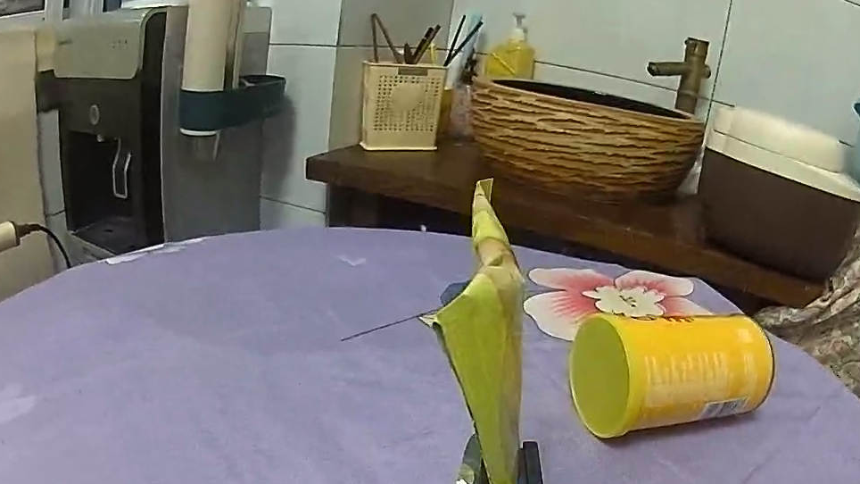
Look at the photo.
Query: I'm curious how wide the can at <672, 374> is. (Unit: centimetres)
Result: 6.2
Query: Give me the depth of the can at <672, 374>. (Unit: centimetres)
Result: 29.0
